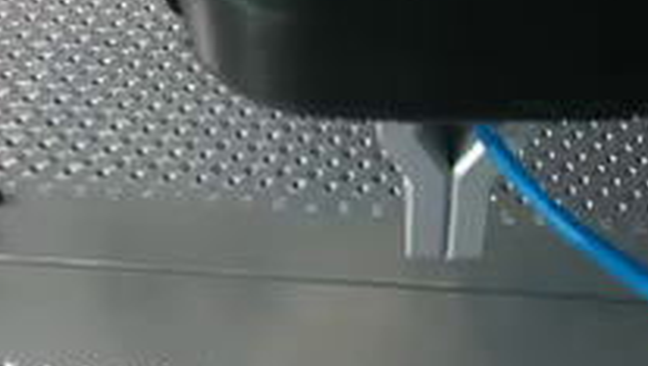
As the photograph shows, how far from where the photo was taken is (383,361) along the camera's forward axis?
504 millimetres

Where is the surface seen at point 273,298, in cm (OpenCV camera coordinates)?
(-2.8, 6.5, 52.9)

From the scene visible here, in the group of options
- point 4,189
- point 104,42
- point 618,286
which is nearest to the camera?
point 618,286

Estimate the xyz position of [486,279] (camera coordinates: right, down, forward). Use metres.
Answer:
(0.094, 0.056, 0.541)

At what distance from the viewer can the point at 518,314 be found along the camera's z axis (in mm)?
526

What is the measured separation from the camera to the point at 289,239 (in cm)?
55.8

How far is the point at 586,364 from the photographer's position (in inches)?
19.89

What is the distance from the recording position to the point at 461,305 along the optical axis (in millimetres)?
530

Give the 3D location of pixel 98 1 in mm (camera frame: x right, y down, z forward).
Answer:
(-162, -131, 699)

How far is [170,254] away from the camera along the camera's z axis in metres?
0.549

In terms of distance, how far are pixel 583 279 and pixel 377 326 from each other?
126mm

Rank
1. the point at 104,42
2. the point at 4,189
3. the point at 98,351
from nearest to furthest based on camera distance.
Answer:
1. the point at 98,351
2. the point at 4,189
3. the point at 104,42

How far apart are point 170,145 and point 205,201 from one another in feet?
0.171

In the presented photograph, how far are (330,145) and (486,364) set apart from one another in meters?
0.181

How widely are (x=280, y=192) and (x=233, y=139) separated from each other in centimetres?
5.4

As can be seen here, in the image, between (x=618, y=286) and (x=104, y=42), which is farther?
(x=104, y=42)

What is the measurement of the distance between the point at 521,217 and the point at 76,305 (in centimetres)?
26.3

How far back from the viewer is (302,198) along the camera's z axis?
0.579 metres

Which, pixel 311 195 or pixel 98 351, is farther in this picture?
pixel 311 195

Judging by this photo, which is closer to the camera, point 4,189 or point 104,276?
point 104,276

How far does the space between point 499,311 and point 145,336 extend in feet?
0.637

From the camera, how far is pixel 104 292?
53.0 cm

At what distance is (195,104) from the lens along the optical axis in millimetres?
630
